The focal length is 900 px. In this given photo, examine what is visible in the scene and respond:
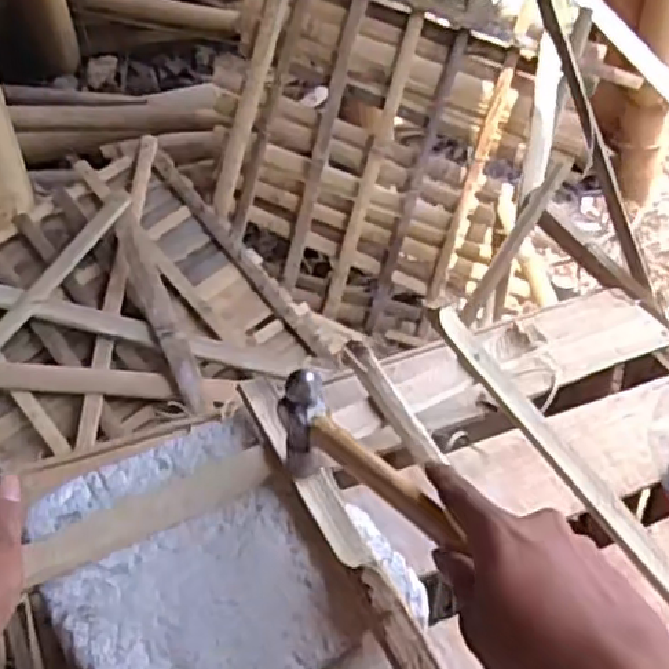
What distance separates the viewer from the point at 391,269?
129.9cm

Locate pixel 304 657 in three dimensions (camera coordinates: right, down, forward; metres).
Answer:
(-0.016, 0.181, 0.510)

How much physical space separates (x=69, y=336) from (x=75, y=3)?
3.127 ft

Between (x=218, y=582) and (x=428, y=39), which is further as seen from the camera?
(x=428, y=39)

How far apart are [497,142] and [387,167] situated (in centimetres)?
15.8

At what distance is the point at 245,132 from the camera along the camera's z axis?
1.306 metres

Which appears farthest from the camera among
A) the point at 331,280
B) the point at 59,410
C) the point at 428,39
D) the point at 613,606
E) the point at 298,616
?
the point at 331,280

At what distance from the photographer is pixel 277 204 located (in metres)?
1.326

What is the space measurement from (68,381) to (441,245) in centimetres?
53.6

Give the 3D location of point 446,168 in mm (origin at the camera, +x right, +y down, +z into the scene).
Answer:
(157, -233, 1251)

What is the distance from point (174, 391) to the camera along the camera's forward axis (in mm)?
1075

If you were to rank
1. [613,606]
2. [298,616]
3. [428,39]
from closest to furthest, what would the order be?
[613,606], [298,616], [428,39]

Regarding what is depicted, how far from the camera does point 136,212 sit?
1.175m

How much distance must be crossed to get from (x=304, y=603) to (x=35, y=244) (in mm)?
803

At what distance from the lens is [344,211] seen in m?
1.297

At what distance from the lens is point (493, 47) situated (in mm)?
1183

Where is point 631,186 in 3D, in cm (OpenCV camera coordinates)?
(50.9, -25.4, 151.6)

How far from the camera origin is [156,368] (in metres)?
1.092

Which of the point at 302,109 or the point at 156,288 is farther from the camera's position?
the point at 302,109

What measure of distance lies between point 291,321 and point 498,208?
1.115 feet

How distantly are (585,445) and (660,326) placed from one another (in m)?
0.167

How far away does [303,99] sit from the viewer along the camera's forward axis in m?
1.279

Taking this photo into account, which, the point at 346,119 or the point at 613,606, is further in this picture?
the point at 346,119
